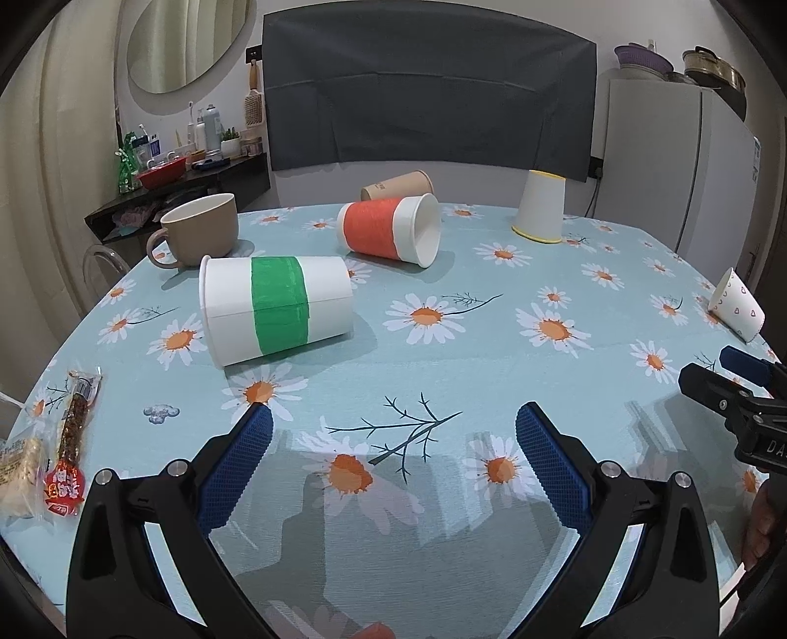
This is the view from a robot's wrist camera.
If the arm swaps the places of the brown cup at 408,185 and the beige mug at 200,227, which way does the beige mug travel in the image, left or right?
Right.

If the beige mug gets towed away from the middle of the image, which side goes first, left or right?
Left.

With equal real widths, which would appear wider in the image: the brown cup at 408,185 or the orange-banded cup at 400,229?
The orange-banded cup.

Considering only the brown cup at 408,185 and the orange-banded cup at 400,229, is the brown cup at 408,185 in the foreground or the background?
The background.

